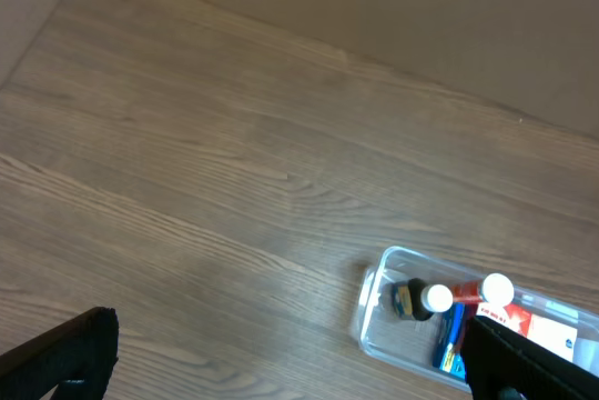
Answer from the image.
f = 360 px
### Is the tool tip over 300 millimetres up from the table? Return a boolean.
true

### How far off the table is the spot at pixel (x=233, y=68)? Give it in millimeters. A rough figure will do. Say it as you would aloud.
zero millimetres

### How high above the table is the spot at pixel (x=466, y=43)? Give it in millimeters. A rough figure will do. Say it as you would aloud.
one hundred eight millimetres

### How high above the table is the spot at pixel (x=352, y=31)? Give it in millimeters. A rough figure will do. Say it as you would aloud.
fifty millimetres

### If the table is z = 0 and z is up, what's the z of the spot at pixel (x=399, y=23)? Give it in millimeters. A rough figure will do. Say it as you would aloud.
ninety-nine millimetres

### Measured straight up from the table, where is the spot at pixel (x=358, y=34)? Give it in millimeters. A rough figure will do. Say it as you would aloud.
forty-eight millimetres

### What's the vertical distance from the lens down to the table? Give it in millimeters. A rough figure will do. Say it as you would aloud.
five hundred twenty-four millimetres

